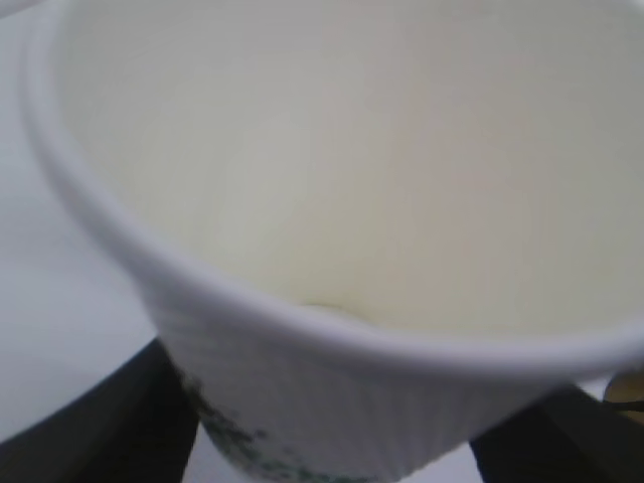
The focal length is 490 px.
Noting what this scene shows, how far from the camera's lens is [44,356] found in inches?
8.65

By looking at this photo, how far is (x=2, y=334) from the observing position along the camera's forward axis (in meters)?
0.226

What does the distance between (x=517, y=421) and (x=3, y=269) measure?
261 mm

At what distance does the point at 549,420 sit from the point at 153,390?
6.3cm

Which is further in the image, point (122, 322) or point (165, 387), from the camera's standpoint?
point (122, 322)

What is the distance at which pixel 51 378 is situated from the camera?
0.212m

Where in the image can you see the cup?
(333,231)

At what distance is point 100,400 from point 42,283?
204 millimetres

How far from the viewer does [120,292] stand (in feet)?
0.828

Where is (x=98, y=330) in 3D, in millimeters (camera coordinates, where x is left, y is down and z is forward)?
(104, 49, 233)

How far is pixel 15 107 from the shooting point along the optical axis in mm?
381

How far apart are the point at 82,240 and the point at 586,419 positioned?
26.7 cm

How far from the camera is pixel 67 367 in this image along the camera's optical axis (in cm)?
21.6

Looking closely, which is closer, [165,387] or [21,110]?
[165,387]

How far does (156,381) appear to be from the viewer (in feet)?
0.277

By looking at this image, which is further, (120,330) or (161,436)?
(120,330)

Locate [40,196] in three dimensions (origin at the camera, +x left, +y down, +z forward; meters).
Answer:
(0.170, -0.017, 0.303)

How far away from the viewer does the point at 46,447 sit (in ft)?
0.214
